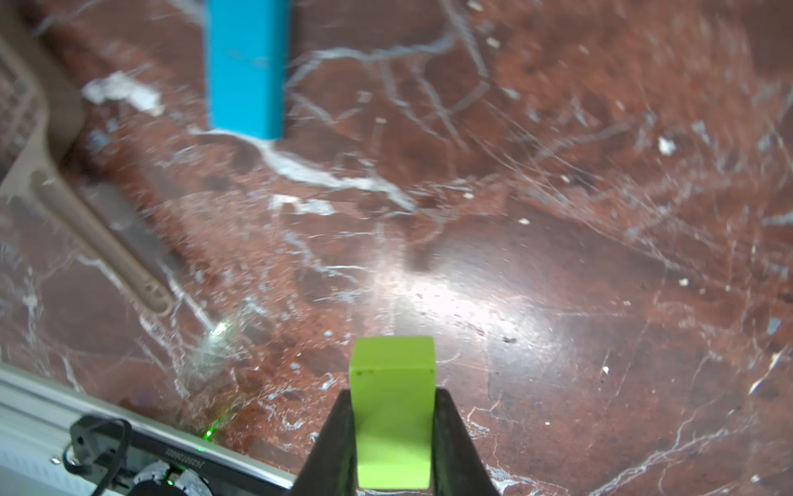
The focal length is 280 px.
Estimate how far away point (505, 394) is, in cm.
17.6
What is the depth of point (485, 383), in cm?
17.5
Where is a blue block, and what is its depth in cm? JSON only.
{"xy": [246, 36], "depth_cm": 11.9}
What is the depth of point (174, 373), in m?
0.21
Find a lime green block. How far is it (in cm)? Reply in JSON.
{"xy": [392, 364], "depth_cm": 7.8}
